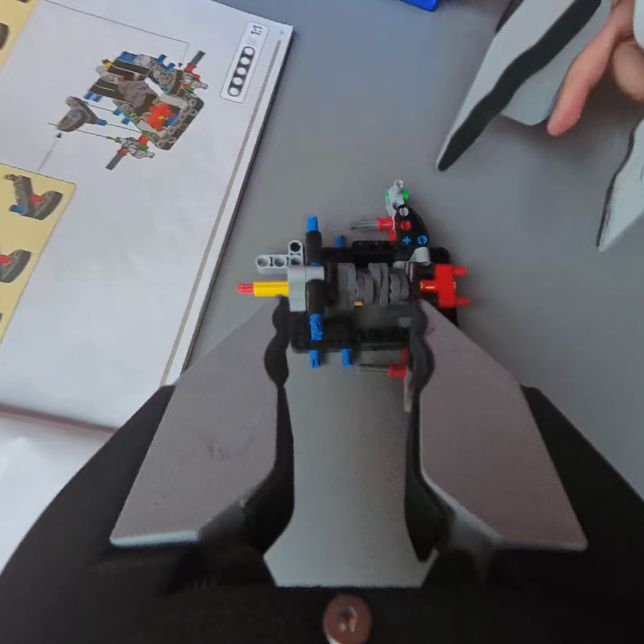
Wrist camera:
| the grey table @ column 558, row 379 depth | 21.7 centimetres |
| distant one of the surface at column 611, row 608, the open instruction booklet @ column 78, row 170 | The open instruction booklet @ column 78, row 170 |
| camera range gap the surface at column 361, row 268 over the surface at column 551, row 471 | 13.2 centimetres |
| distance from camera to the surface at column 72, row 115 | 23.3 centimetres |
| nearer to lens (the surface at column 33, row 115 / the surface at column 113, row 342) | The surface at column 113, row 342 |
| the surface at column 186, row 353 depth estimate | 19.9 centimetres |
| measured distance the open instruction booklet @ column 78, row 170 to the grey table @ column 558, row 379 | 28.1 centimetres |
